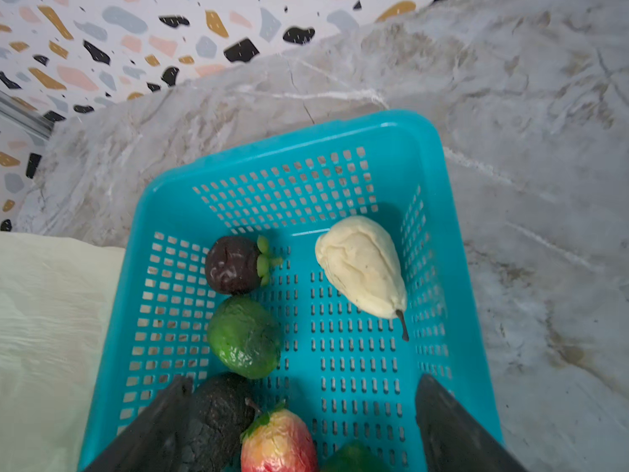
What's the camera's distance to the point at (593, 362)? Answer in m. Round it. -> Looks like 0.21 m.
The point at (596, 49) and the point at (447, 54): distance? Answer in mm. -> ~127 mm
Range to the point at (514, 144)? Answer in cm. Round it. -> The depth is 27 cm.
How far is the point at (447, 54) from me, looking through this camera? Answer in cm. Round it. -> Somewhere near 32 cm.
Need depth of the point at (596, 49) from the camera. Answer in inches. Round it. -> 11 in from the camera.
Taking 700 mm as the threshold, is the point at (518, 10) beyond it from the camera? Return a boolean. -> false
